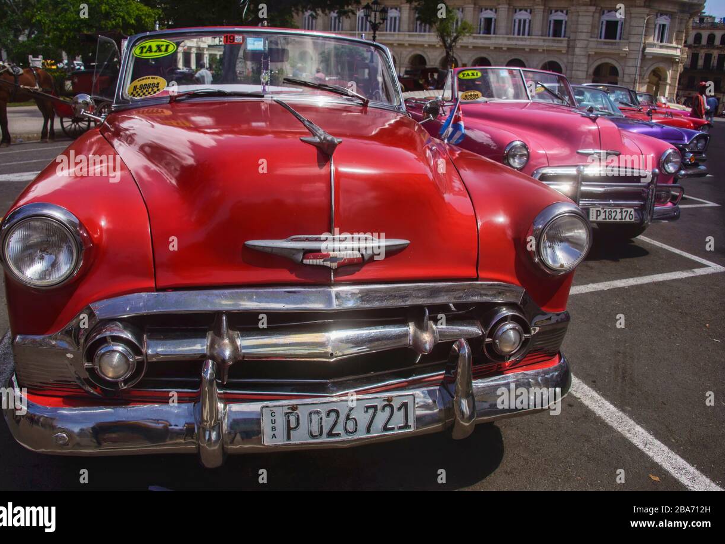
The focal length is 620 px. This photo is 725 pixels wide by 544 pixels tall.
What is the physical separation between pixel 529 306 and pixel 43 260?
68.4 inches

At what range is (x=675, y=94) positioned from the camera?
55303mm

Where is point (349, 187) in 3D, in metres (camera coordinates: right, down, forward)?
(-0.05, -0.30, 2.20)

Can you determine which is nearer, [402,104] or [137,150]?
[137,150]

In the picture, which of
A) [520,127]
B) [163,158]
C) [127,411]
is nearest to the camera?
[127,411]

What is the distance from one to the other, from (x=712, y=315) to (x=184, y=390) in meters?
4.05

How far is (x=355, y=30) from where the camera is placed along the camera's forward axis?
5203 cm

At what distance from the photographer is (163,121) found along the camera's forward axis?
110 inches

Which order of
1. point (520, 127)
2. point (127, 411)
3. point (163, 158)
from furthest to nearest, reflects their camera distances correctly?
point (520, 127) → point (163, 158) → point (127, 411)

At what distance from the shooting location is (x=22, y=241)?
6.51ft

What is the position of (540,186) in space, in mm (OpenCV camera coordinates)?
(757, -364, 2672)

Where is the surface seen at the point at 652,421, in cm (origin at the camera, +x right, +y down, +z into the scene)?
(144, 74, 313)

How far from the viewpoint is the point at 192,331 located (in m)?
2.10

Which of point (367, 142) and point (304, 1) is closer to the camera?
point (367, 142)

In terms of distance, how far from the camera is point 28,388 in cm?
211

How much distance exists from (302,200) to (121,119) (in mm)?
1433

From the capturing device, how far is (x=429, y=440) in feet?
9.38

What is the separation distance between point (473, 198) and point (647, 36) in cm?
5874

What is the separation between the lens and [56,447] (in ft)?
6.58

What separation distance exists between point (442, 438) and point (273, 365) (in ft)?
3.41

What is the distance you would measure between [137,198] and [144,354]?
56cm

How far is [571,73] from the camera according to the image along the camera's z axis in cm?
5281

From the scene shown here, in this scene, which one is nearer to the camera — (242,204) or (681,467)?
(242,204)
